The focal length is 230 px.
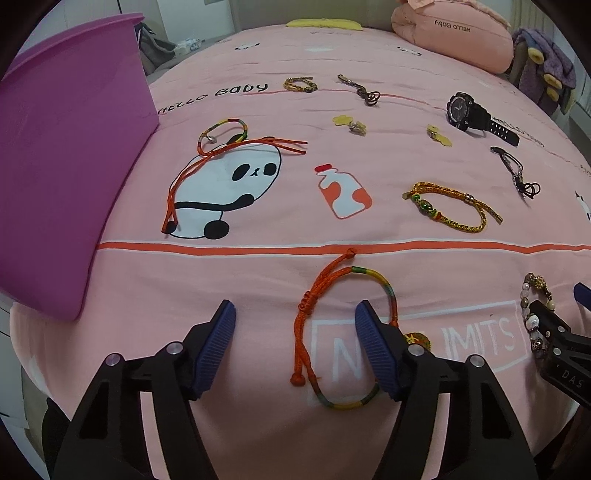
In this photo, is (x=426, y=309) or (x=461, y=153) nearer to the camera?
(x=426, y=309)

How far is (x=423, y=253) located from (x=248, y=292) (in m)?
0.104

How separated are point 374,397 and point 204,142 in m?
0.248

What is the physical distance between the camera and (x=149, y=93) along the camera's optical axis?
207mm

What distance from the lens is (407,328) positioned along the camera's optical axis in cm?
10.0

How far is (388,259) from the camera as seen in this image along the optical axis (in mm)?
121

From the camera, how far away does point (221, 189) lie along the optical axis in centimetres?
16.0

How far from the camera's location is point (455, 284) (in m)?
0.109

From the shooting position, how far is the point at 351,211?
140 millimetres

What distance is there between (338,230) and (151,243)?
5.11 inches

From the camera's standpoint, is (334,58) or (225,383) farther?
(334,58)

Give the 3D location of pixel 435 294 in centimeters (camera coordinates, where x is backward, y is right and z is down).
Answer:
(-10.7, 7.7, 2.7)

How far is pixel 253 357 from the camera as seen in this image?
0.329ft

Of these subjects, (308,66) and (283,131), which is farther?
(308,66)

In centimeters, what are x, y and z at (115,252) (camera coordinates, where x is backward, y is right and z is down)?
(-13.8, -14.4, 0.4)

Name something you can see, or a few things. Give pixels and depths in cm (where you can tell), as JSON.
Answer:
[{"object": "gold charm", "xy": [416, 339]}, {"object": "pink bedspread", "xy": [259, 266], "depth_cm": 12.5}]

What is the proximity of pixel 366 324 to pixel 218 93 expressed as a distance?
0.364 m

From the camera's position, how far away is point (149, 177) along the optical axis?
18.1 centimetres
